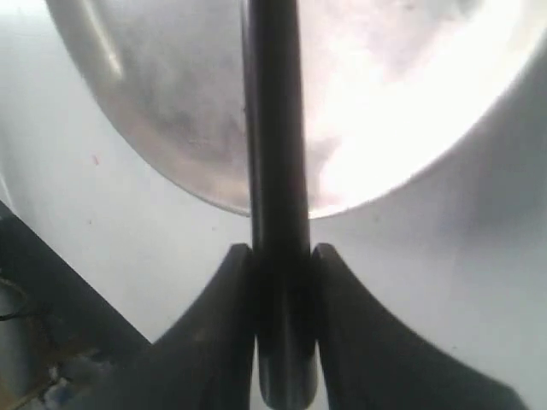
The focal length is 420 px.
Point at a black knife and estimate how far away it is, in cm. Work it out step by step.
Position in the image: (275, 154)
Opposite edges: (251, 206), (307, 203)
Size in the image = √((307 − 251)² + (206 − 203)²) = 56 px
Physical size ≈ 1.5 cm
Depth = focal length × physical size / size in the image = 420 × 1.5 / 56 = 11.2 cm
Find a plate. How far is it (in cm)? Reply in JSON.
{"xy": [172, 102], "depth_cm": 23.0}
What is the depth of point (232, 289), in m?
0.096
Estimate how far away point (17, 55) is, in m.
0.388
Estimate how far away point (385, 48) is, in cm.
15.1
